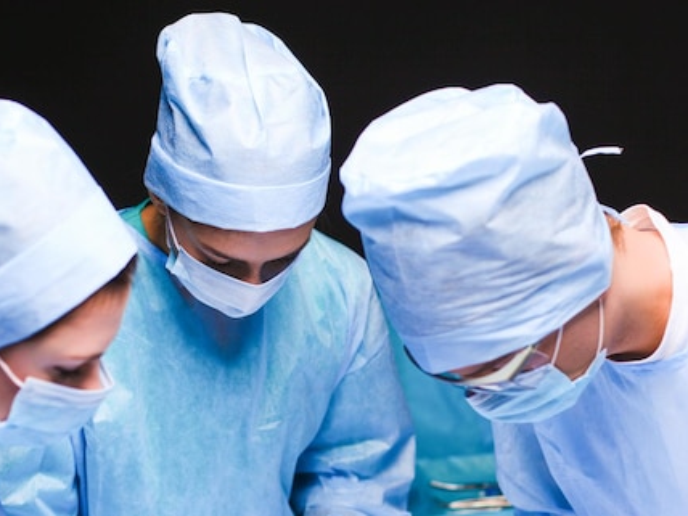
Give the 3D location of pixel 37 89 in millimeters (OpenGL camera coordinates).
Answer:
(-592, 326, -2435)

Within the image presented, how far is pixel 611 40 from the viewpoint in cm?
248

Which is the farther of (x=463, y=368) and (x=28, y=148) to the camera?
(x=463, y=368)

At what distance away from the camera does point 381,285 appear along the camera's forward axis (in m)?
1.49

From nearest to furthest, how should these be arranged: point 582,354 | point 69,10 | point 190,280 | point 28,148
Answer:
point 28,148
point 582,354
point 190,280
point 69,10

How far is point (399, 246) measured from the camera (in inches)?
55.7

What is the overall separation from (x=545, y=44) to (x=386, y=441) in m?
0.86

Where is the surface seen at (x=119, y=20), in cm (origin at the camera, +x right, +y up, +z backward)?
(-43, 46, -243)

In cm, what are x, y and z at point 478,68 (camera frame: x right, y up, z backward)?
(27, 38, -251)

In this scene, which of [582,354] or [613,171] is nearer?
[582,354]

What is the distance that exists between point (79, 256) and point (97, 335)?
0.10 m

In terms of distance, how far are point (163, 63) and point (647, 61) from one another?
1.09 m

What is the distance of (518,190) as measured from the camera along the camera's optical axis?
4.64 feet

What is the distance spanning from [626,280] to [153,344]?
78 cm

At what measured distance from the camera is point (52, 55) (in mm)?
2427

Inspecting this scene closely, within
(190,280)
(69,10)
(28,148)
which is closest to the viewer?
(28,148)

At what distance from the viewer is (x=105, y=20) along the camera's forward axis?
243cm

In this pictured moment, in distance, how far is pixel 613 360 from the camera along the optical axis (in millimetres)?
1641

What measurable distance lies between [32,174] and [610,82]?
59.5 inches

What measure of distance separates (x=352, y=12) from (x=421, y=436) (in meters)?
0.87

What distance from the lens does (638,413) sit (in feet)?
5.52

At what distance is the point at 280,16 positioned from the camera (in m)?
2.48

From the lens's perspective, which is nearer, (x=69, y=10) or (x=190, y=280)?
(x=190, y=280)
